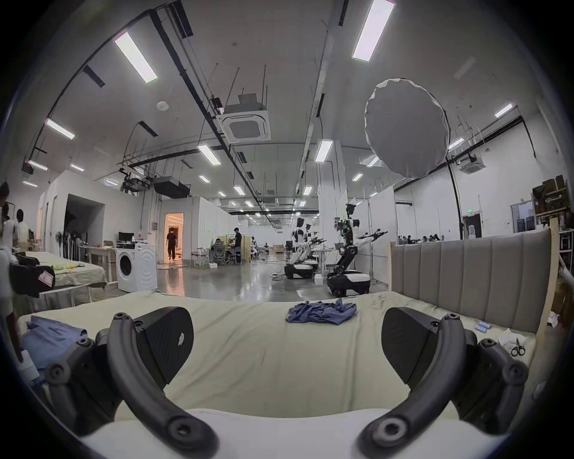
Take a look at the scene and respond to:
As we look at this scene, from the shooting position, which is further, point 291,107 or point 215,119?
point 291,107

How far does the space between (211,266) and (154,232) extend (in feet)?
11.949

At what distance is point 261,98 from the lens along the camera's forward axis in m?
4.234

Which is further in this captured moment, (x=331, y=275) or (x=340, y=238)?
(x=340, y=238)

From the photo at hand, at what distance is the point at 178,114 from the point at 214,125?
2671 millimetres

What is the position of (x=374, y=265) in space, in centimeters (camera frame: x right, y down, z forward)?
(186.7, 75.9, 327.5)

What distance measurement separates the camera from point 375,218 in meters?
3.182

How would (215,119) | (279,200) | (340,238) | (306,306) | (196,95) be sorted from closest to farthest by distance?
(306,306)
(196,95)
(215,119)
(340,238)
(279,200)

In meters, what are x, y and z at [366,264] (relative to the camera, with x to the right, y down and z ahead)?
(1.834, 0.786, 3.605)

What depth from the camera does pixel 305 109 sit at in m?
4.717

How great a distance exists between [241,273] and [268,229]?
11.840ft

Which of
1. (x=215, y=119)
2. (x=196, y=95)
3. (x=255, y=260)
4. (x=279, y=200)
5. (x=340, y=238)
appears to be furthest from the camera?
(x=279, y=200)

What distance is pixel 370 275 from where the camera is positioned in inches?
132.49

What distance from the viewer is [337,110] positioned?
4688 millimetres

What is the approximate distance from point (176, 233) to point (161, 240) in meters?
0.803

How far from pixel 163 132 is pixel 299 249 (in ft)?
22.475

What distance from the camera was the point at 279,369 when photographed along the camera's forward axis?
0.384m

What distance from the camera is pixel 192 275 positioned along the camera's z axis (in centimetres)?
440.0

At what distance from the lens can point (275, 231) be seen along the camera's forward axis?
27.738 feet

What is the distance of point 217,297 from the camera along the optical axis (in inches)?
101.62

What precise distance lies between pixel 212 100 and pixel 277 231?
20.837ft

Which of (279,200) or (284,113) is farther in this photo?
(279,200)

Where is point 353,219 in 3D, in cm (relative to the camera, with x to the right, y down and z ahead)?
(107.6, -17.3, 262.3)
